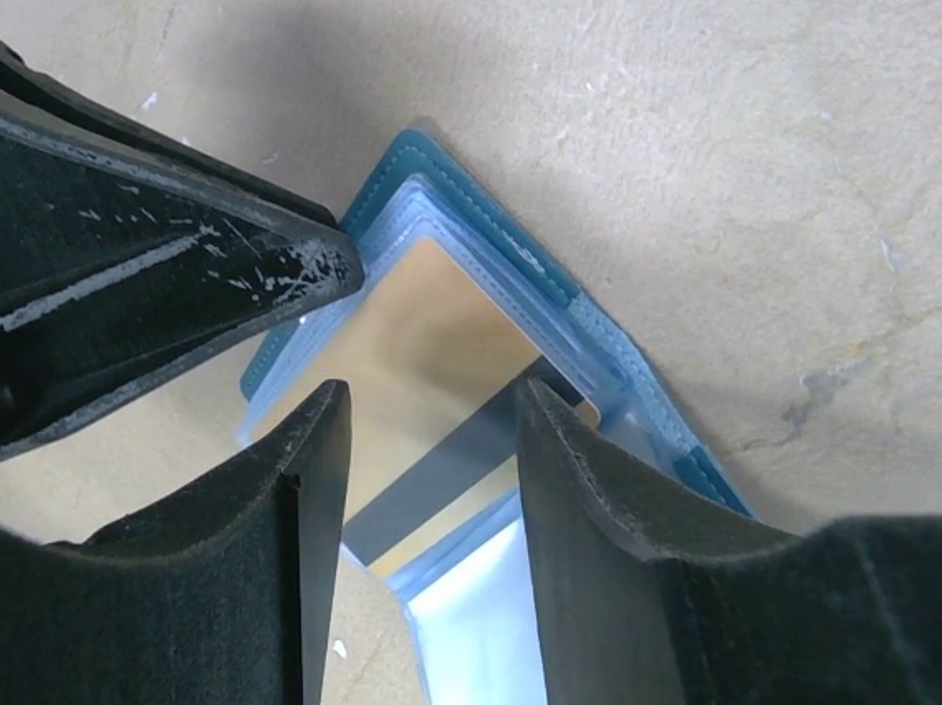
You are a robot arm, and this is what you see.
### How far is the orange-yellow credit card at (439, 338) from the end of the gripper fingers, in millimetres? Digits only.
17

